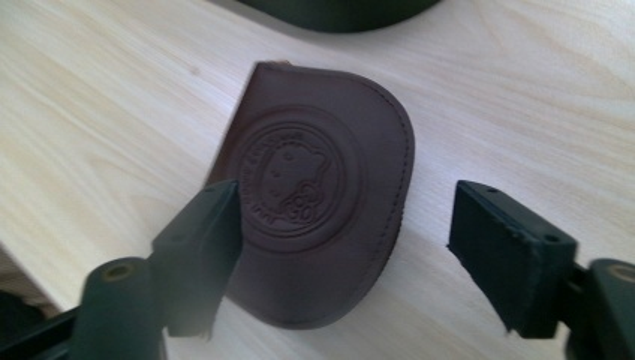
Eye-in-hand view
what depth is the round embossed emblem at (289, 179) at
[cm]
Around 13.6 cm.
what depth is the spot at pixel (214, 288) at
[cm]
Around 7.8 cm.
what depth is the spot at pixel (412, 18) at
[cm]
Around 17.3 cm.
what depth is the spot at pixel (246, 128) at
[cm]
Around 14.4 cm.
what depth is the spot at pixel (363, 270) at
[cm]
Around 12.5 cm.
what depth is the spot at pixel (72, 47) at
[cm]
Around 22.2 cm.
